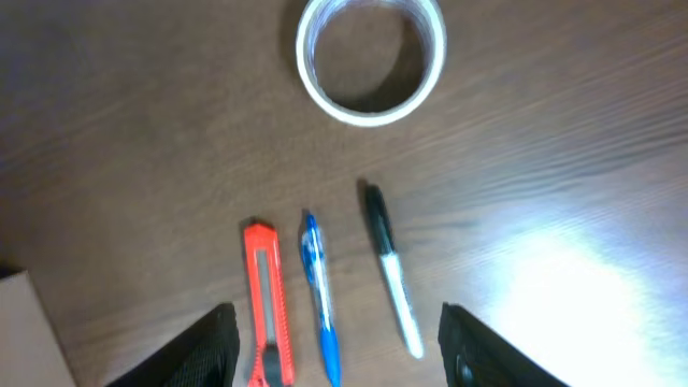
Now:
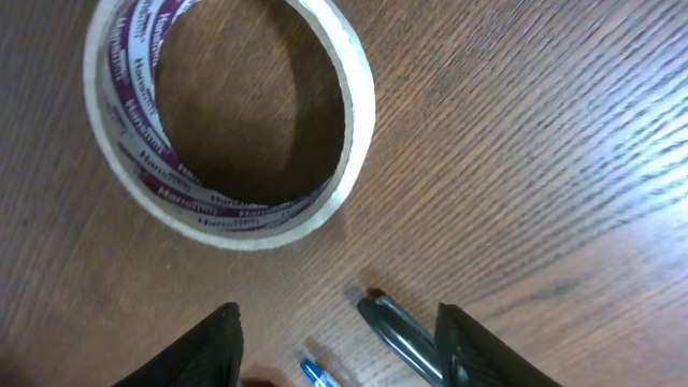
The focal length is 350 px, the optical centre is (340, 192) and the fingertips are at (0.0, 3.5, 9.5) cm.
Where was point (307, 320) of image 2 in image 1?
[325, 192]
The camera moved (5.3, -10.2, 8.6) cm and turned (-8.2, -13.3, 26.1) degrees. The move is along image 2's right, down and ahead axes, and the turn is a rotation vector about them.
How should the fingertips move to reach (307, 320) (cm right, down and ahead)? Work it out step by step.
In image 1: (325, 192)
Lens distortion: small
Corrected for the turn = (325, 192) rotated by (8.2, 13.3, -26.1) degrees = (395, 131)
Disparity in y = 131 − 320 = -189 px
Pixels from centre = 131 − 192 = -61 px
Depth = (focal length × move down − pixels from centre × move ahead) / disparity = (350 × (-10.2) − (-61) × 8.6) / (-189) = (-3570 − (-524.6)) / (-189) = -3045.4 / (-189) = 16.1 cm
Right of the camera = (x − centre x) × depth / focal length = (307 − 340) × 16.1 / 350 = -1.5 cm
Down from the camera = (y − centre y) × depth / focal length = (320 − 192) × 16.1 / 350 = 5.9 cm
From the fingertips = (right, down, depth) − fingertips = (-1.5, 5.9, 16.1) − (0.0, 3.5, 9.5) = (-1.5, 2.4, 6.6) cm
Is that point where the fingertips would close? no
